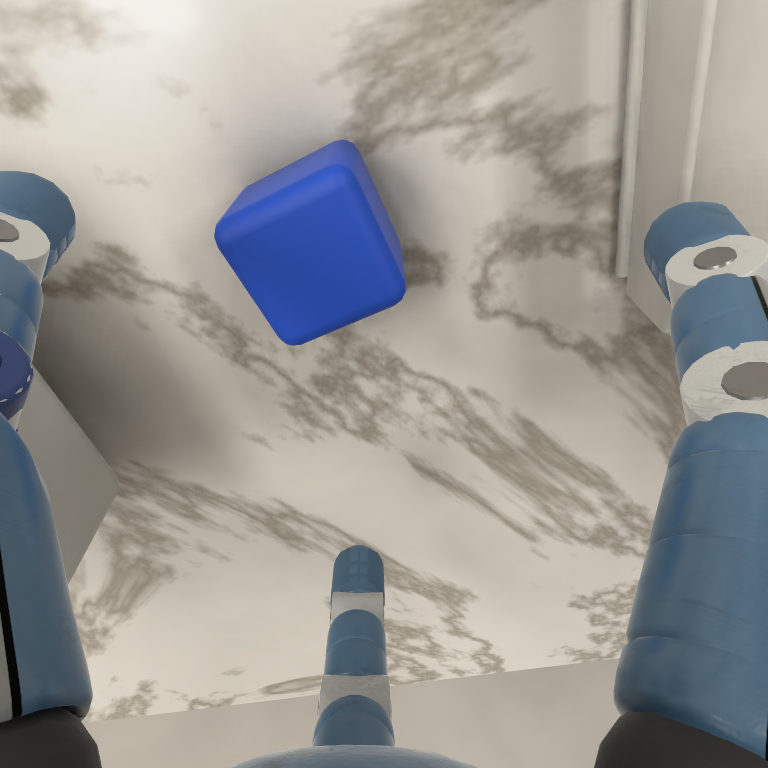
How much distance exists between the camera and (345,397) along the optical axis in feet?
0.75

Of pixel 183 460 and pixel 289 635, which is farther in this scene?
pixel 289 635

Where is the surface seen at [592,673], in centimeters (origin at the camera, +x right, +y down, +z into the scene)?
(46.1, 64.0, 110.4)

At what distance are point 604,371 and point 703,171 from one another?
0.280 ft

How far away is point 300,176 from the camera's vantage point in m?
0.14

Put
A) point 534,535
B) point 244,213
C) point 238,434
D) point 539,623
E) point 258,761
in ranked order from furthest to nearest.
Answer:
point 539,623 > point 534,535 > point 238,434 > point 244,213 > point 258,761

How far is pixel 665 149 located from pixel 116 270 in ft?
0.62

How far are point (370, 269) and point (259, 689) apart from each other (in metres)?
0.38

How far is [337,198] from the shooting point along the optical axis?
0.13 meters

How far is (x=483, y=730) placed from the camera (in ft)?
3.49

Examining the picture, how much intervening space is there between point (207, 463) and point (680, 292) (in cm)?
22.0

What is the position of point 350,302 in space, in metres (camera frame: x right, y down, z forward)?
(-0.010, -0.024, 0.150)

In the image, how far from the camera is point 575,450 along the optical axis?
0.25 meters

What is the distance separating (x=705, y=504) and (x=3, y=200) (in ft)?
0.40

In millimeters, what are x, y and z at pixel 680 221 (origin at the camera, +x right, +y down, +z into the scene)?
(62, -34, 104)

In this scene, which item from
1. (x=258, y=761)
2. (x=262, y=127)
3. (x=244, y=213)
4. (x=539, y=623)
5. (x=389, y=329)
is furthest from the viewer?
(x=539, y=623)

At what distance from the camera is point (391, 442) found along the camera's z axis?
0.24 meters

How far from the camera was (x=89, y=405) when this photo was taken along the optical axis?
0.746 ft

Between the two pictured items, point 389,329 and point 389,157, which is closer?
point 389,157

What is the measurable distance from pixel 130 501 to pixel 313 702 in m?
1.15

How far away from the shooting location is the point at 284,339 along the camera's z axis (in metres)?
0.16

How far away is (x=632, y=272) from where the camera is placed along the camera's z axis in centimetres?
17.3
